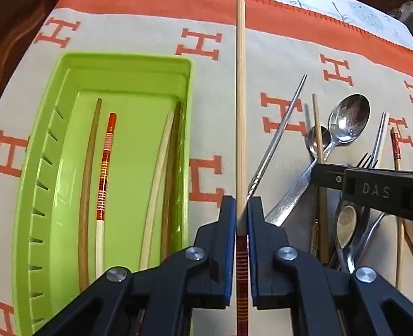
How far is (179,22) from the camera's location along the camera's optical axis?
264 mm

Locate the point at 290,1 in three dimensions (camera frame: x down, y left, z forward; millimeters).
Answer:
(-262, -127, 326)

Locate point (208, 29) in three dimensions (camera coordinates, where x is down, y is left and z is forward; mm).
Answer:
(-161, 1, 267)

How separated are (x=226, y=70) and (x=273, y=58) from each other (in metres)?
0.063

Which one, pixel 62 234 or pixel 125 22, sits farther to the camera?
pixel 125 22

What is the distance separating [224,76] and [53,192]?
194 millimetres

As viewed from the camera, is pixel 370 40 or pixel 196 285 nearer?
pixel 196 285

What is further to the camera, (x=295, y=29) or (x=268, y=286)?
(x=295, y=29)

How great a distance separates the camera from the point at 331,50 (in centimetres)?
28.9

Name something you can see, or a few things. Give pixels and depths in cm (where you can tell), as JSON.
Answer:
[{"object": "green tray", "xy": [41, 163], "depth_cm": 16.5}, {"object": "pale wooden chopstick", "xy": [239, 105]}]

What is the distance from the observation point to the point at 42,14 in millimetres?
312

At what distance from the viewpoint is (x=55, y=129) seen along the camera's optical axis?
18.3 cm

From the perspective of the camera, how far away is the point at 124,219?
18.8 cm

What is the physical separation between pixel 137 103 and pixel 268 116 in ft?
0.409

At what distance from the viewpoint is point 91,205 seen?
0.187 metres

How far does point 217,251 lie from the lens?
0.089 meters

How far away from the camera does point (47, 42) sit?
0.732 ft

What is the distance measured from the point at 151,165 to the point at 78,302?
0.491ft
